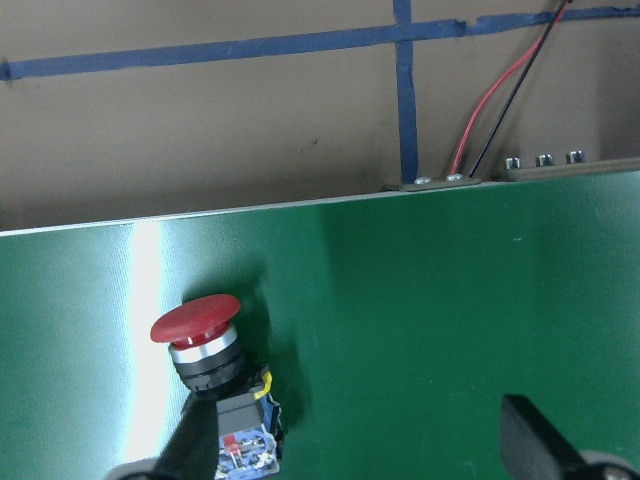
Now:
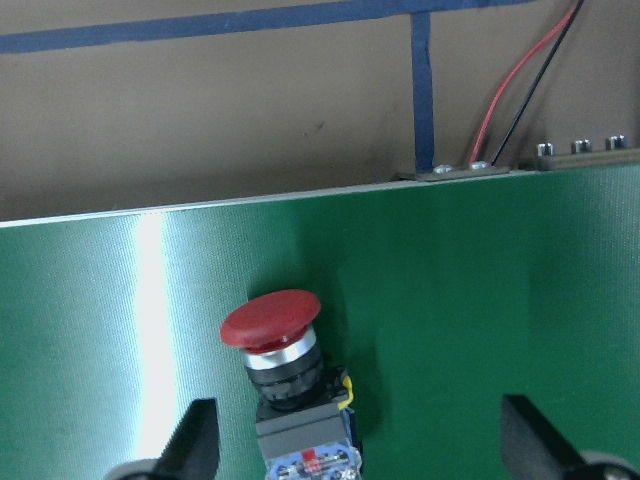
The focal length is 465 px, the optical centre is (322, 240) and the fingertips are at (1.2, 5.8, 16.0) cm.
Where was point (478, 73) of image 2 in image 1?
[456, 95]
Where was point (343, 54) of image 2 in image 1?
[335, 78]
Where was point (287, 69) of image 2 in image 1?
[284, 91]
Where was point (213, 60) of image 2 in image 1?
[217, 83]
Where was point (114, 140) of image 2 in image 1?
[125, 155]
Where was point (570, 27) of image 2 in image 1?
[538, 54]
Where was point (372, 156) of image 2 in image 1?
[362, 169]
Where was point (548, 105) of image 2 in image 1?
[520, 123]
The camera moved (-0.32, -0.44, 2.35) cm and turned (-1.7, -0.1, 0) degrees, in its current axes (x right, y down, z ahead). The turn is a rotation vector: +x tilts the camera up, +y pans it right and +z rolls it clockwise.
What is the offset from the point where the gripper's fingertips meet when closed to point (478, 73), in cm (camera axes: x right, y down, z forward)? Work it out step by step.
Match in image 1: (456, 95)
Lens distortion: small
Without the rotation = (456, 95) rotated by (1.7, 0.1, 0) degrees = (458, 80)
Shift in x = 458 - 478 = -20 px
Pixels from centre = 458 - 322 = 136 px
Depth = (focal length × move right - pixels from centre × move ahead) / shift = (465 × (-0.32) - 136 × 2.35) / (-20) = (-148.8 - 319.6) / (-20) = -468.4 / (-20) = 23.4 cm
Right of the camera = (x - centre x) × depth / focal length = (478 - 322) × 23.4 / 465 = 7.9 cm
Down from the camera = (y - centre y) × depth / focal length = (73 - 240) × 23.4 / 465 = -8.4 cm
From the fingertips = (right, down, depth) - fingertips = (7.9, -8.4, 23.4) - (1.2, 5.8, 16.0) = (6.7, -14.2, 7.4) cm
Would closing now pinch that exact spot? no
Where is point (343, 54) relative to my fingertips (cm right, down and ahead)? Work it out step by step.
Match in image 1: (335, 78)
Lens distortion: small
Without the rotation = (335, 78) rotated by (1.7, 0.1, 0) degrees = (336, 62)
Shift in y = 62 - 54 = 8 px, too small to triangulate
Depth by eye ≈ 24.4 cm
Right of the camera = (x - centre x) × depth / focal length = (343 - 322) × 24.4 / 465 = 1.1 cm
Down from the camera = (y - centre y) × depth / focal length = (54 - 240) × 24.4 / 465 = -9.8 cm
From the fingertips = (right, down, depth) - fingertips = (1.1, -9.8, 24.4) - (1.2, 5.8, 16.0) = (-0.1, -15.6, 8.4) cm
Would closing now pinch that exact spot? no
